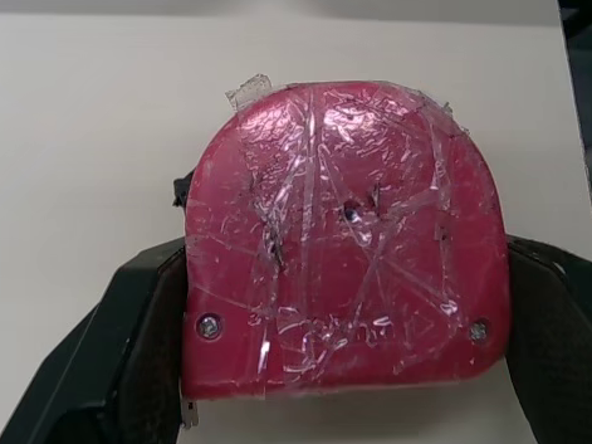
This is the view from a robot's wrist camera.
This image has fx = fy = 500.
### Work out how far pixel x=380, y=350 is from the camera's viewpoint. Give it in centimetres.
8.0 centimetres

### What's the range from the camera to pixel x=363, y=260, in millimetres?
83 millimetres

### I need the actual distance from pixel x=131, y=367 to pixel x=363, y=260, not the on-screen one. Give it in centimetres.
3.9 centimetres

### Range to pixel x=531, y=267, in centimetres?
8.2 centimetres

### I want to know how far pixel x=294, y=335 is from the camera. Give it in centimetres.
8.0 centimetres

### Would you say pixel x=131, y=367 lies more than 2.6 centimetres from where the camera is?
yes

